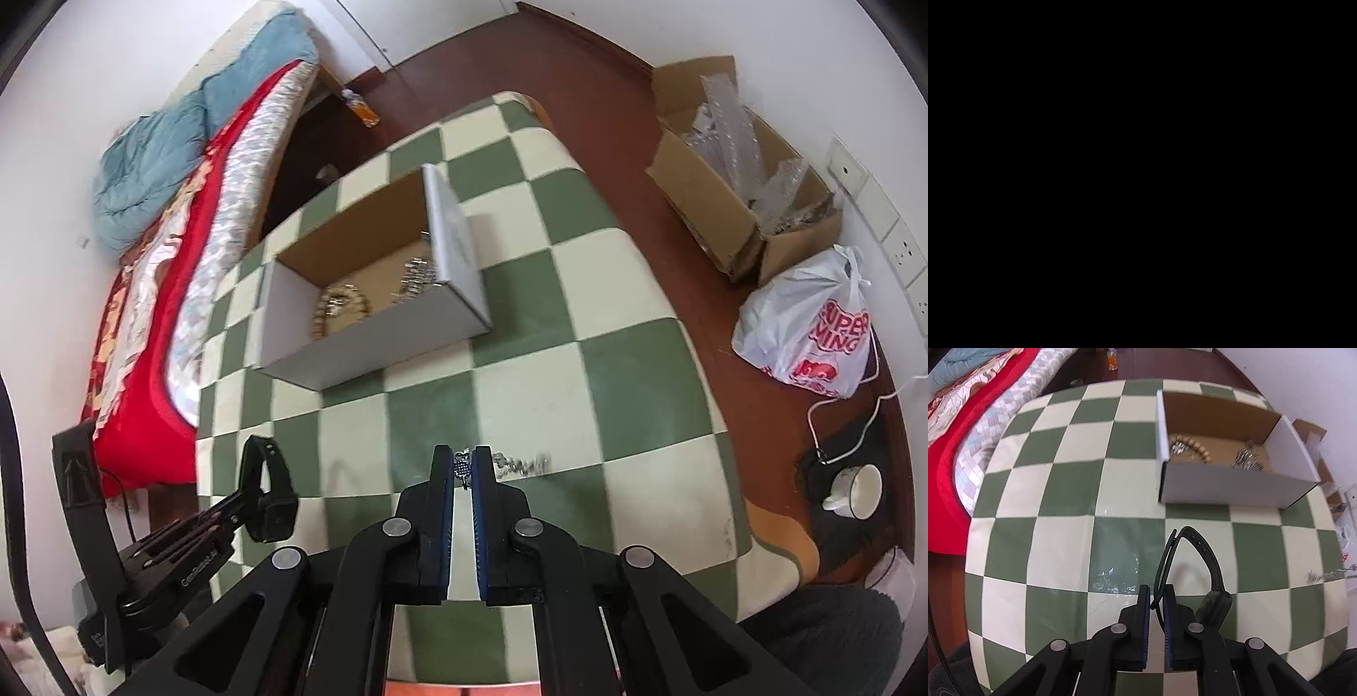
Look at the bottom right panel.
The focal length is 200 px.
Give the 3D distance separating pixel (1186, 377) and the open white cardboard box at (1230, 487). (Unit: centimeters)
143.2

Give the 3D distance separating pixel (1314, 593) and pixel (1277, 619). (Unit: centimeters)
7.6

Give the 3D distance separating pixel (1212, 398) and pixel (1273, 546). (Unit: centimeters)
19.8

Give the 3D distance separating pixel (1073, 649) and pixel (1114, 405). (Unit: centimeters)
33.8

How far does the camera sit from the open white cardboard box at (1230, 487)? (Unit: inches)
7.1

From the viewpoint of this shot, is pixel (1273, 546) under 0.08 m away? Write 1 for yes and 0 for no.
0

